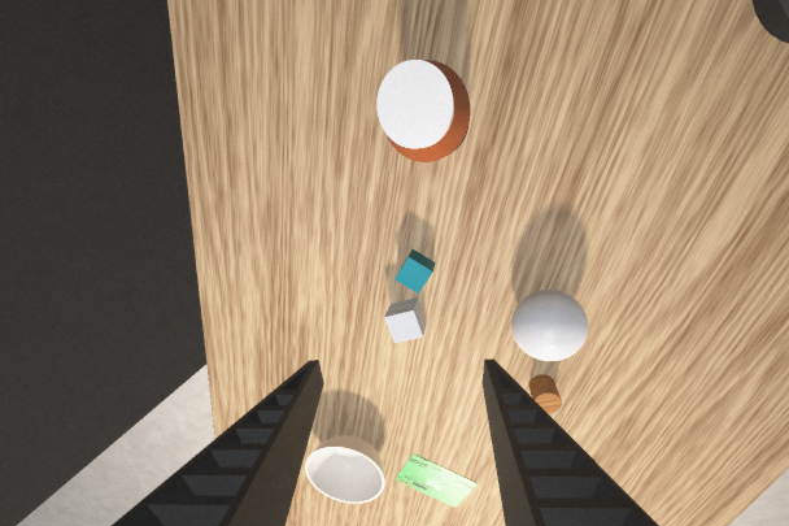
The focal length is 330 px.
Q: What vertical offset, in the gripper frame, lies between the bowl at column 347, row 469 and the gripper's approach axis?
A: down: 0.30 m
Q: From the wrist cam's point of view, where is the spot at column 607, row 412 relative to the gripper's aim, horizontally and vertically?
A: right: 0.19 m, down: 0.17 m
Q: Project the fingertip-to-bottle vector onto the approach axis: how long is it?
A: 0.05 m
